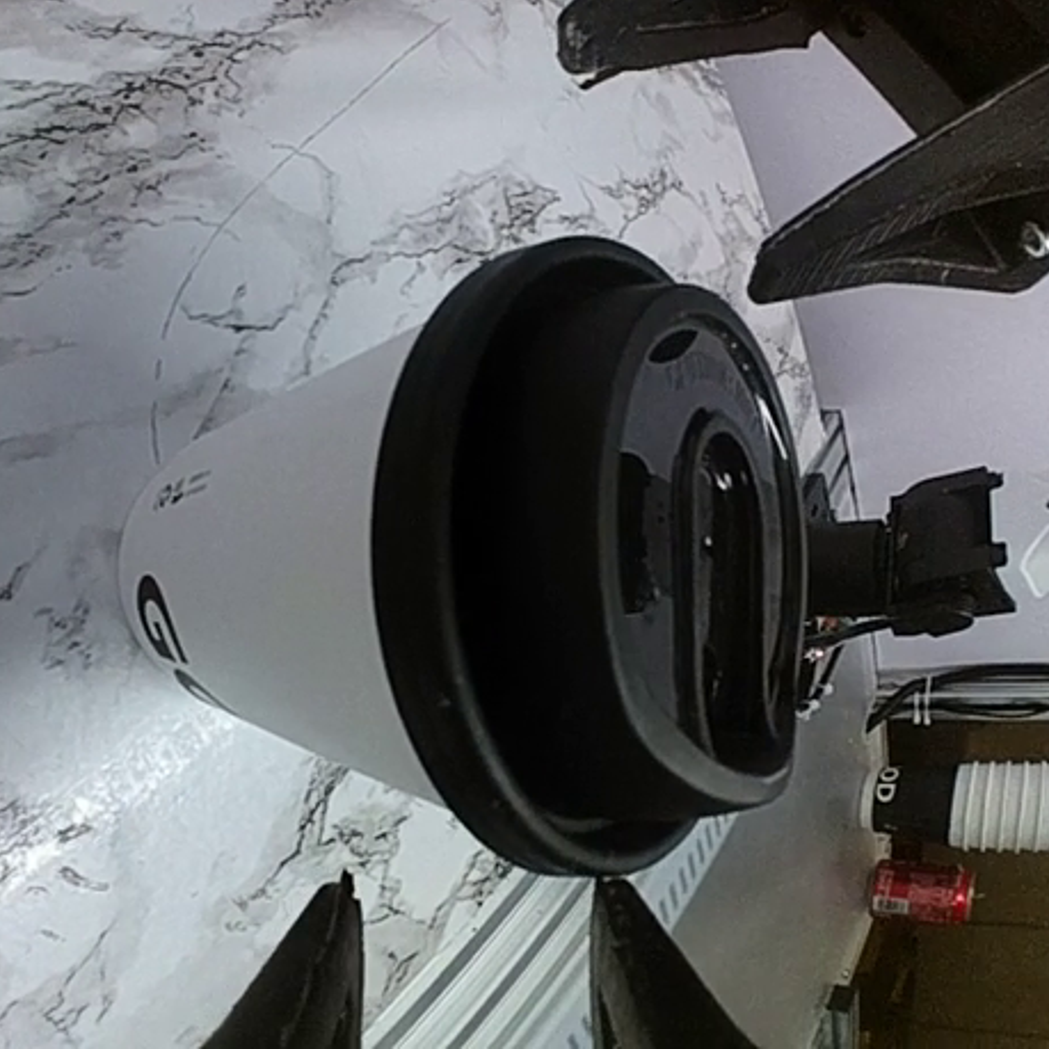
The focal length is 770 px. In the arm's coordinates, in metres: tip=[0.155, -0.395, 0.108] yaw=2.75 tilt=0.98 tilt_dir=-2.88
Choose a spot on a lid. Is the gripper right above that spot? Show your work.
Lid: at (588, 545)
Spot straight below the gripper: (145, 783)
Offset right in the image ≈ -0.012 m (measured parallel to the ground, though from here the point appears right of the landing spot)
Offset up in the image ≈ 0.048 m
Image right, in the arm's axes = (cos(yaw), sin(yaw)) = (cos(2.75), sin(2.75)) = (-0.924, 0.382)
Image up, in the arm's axes = (-sin(yaw), cos(yaw)) = (-0.382, -0.924)
Move = offset right × image right + offset up × image up = -0.012 × (-0.924, 0.382) + 0.048 × (-0.382, -0.924) = (-0.007, -0.049) m
Goal = tip + move = (0.155, -0.395) + (-0.007, -0.049) = (0.148, -0.444) m
Distance to move = √((-0.007)² + (-0.049)²) = 0.049 m
Lined up (within 0.02 m)? 0.049 ≥ 0.02, so no
